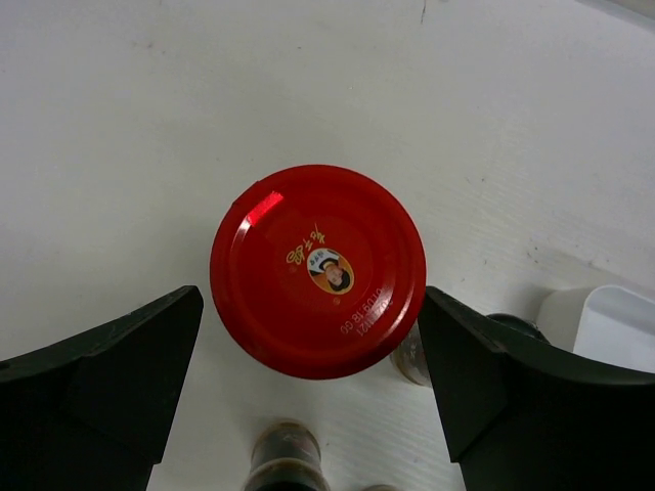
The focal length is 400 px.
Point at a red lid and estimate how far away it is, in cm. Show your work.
Position in the image: (317, 266)
Edges: (210, 271), (425, 271)
Size in pixels = 425 - 210 = 215 px
Actual size ≈ 6.5 cm
Distance from the camera = focal length × actual size / size in pixels = 400 × 6.5 / 215 = 12.1 cm
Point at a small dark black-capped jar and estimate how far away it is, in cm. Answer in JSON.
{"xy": [285, 462], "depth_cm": 15.6}
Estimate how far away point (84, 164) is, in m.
0.26
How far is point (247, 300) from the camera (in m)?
0.12
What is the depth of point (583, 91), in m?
0.29
